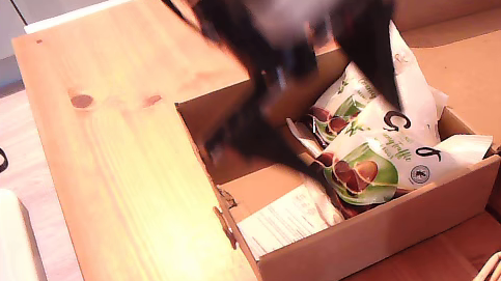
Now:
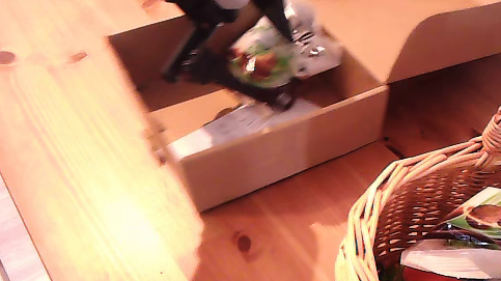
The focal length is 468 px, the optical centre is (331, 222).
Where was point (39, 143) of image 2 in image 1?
[108, 193]
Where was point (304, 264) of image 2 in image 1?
out of view
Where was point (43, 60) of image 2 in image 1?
[118, 104]
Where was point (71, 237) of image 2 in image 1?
out of view
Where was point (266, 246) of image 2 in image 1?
out of view
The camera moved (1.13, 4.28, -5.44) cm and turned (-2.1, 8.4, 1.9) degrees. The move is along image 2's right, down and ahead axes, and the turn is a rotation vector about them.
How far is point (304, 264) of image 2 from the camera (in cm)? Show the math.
In image 1: out of view, so can't triangulate
Estimated depth ≈ 39.8 cm
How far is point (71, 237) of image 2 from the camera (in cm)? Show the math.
In image 1: out of view, so can't triangulate
Estimated depth ≈ 40.7 cm
